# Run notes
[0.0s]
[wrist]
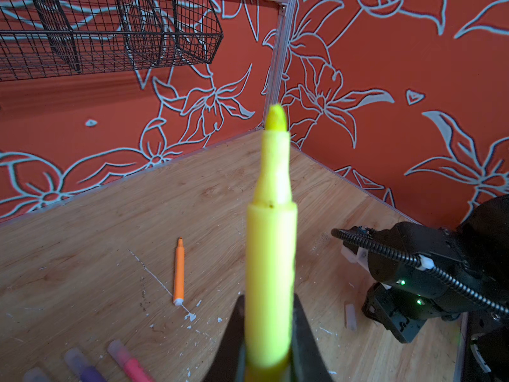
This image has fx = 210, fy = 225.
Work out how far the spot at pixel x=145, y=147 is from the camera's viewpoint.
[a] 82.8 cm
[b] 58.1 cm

b

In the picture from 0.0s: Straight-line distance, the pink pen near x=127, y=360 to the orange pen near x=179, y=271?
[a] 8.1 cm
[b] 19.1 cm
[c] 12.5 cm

c

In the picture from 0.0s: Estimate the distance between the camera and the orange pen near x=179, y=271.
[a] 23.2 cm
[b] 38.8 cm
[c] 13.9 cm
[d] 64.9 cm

b

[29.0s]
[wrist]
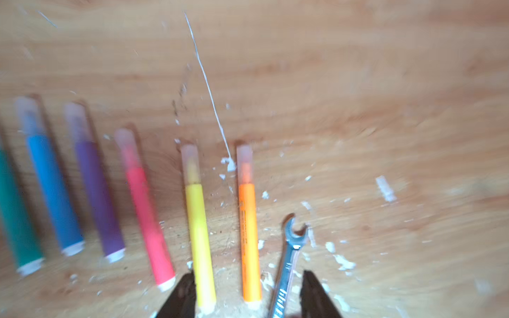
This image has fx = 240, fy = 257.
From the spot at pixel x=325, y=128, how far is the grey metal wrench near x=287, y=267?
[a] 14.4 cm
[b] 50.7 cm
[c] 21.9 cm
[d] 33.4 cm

a

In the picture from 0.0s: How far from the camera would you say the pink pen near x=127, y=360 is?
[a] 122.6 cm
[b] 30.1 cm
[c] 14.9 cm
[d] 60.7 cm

b

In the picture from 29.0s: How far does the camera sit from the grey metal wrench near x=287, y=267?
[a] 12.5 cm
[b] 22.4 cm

b

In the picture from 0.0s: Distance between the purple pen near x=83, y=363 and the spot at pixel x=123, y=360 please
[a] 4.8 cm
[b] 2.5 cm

a

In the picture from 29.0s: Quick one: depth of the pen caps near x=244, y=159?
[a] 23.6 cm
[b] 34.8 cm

a

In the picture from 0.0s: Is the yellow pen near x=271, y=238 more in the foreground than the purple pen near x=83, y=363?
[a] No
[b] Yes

b

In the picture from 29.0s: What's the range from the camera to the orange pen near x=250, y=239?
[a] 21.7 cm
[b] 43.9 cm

a

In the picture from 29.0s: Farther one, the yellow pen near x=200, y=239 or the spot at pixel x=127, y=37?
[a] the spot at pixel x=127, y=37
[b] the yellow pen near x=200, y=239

a

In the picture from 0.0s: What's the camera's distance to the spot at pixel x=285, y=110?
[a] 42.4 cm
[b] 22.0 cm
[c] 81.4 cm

c

